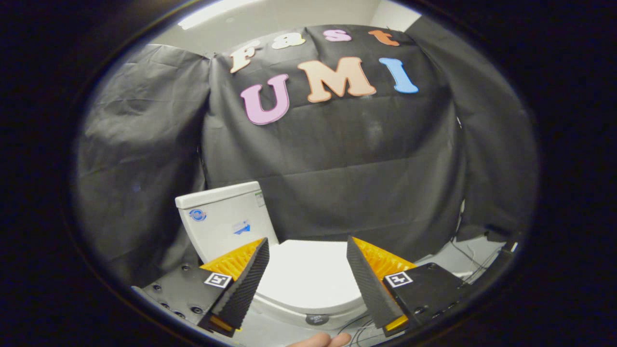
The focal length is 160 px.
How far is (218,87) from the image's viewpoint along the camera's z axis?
2.467 ft

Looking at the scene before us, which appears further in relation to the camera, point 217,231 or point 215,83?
point 215,83

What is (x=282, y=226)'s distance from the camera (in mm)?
794

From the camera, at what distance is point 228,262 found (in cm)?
8.8

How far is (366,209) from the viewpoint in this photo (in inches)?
28.89

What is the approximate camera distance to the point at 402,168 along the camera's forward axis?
27.32 inches

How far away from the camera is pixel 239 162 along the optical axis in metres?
0.794

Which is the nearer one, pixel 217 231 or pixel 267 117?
pixel 217 231

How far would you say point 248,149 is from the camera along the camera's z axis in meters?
0.777

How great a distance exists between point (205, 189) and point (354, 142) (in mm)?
858

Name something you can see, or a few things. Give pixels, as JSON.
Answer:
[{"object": "small dark round disc", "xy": [316, 319]}]

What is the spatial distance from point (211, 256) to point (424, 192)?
0.978 meters

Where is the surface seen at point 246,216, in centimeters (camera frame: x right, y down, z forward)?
(-24.0, 15.1, 52.6)

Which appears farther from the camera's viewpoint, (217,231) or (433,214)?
(433,214)

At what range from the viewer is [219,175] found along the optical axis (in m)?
0.803

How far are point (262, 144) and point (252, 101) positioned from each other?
301mm

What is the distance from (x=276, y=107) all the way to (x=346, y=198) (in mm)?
625

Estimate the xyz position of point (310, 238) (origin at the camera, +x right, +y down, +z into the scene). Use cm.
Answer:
(-1.1, 36.0, 79.0)
